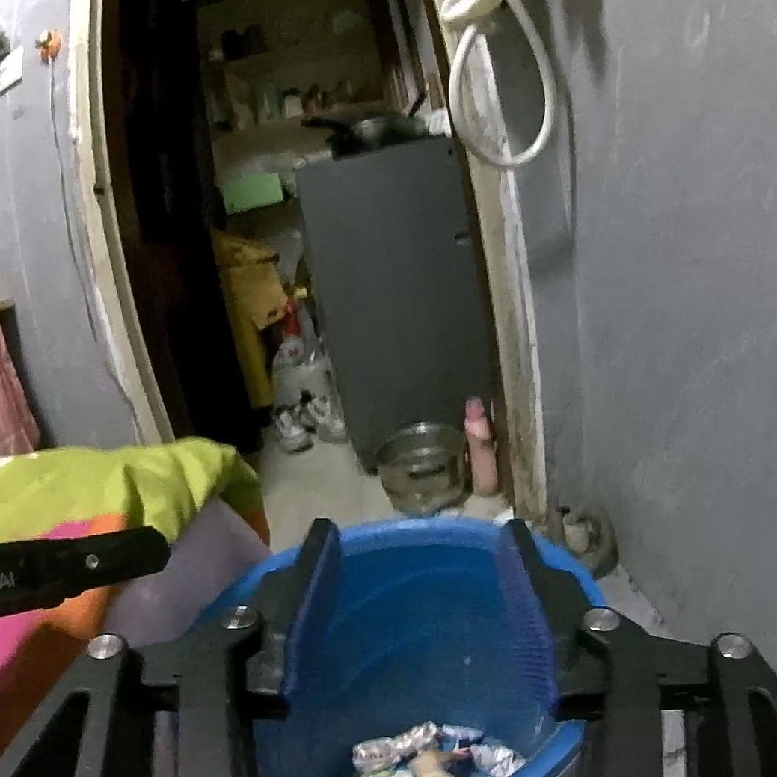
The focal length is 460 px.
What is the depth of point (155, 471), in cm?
28.3
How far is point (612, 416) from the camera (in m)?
0.739
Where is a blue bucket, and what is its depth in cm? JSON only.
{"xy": [418, 640], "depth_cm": 38.3}
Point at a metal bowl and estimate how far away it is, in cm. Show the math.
Location: (422, 461)
Endpoints: (378, 472), (466, 466)
Size in the image = √((466 − 378)² + (472 − 466)²) = 88 px
Actual size ≈ 20.3 cm
Distance from the camera = focal length × actual size / size in the image = 460 × 20.3 / 88 = 106.1 cm
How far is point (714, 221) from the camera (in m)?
0.382
